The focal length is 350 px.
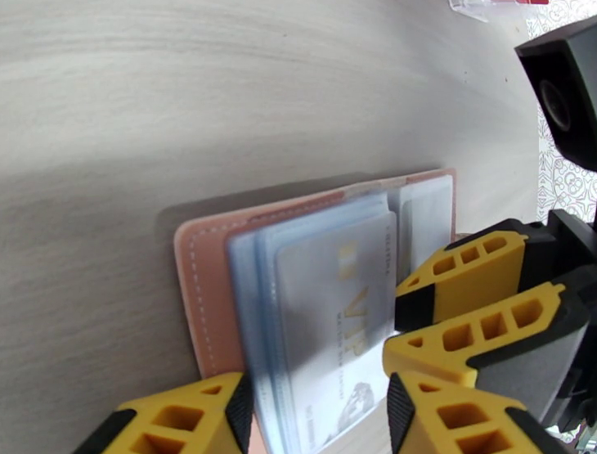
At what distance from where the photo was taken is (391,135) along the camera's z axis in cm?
14.0

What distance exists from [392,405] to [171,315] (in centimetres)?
6.7

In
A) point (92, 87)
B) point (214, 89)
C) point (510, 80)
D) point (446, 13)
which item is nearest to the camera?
point (92, 87)

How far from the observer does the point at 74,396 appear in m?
0.061

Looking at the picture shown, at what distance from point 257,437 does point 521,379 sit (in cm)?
8.4

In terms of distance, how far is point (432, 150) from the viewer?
0.559 feet

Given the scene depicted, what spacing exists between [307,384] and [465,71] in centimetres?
22.3

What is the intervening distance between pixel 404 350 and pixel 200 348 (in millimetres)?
61

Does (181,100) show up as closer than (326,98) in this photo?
Yes

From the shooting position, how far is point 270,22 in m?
0.090

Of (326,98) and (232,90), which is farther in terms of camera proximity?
(326,98)

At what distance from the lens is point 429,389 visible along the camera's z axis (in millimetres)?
76

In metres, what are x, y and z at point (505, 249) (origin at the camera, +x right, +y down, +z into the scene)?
(0.081, 0.009, 0.116)

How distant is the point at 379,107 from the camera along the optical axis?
132 mm

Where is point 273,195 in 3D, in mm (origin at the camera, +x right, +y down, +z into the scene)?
(-7, -9, 100)

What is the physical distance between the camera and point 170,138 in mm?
76

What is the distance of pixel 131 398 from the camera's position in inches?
2.87

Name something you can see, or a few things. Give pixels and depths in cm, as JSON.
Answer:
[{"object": "open pink card holder", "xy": [207, 262], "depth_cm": 8.0}]
